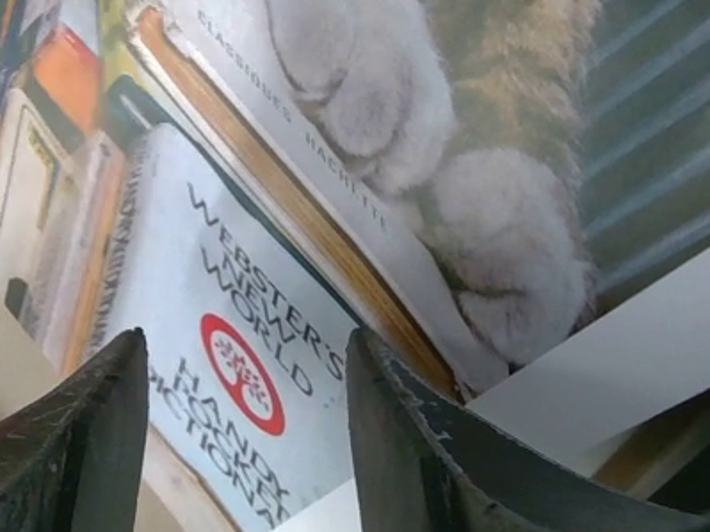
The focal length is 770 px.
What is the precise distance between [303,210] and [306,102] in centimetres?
2.1

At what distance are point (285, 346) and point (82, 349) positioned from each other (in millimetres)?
63

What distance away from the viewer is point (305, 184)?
0.493ft

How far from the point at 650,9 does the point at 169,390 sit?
128mm

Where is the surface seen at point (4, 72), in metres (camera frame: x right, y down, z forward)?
(-0.087, -0.048, 0.182)

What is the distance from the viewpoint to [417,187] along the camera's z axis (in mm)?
140

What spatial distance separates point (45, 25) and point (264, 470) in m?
0.115

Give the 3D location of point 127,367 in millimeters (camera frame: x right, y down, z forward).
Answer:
(-35, 16, 116)

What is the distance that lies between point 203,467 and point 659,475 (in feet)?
0.327

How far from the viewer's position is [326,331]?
0.157 m

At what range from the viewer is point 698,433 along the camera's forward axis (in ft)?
0.421

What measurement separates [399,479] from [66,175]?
0.123 metres

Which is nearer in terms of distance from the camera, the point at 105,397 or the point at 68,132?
the point at 105,397

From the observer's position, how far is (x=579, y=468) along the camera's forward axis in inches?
5.46

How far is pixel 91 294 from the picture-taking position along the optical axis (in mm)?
186

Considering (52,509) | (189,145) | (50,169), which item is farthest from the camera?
(50,169)

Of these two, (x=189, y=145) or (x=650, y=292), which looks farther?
(x=189, y=145)

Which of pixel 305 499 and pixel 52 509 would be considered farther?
pixel 305 499

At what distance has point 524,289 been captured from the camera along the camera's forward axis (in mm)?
136

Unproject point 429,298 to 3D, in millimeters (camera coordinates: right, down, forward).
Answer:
(13, 6, 144)

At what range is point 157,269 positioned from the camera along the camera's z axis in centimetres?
17.4

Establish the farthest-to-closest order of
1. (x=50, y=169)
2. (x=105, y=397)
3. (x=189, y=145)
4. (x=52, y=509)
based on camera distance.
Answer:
(x=50, y=169) > (x=189, y=145) > (x=105, y=397) > (x=52, y=509)

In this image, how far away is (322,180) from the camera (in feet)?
0.487
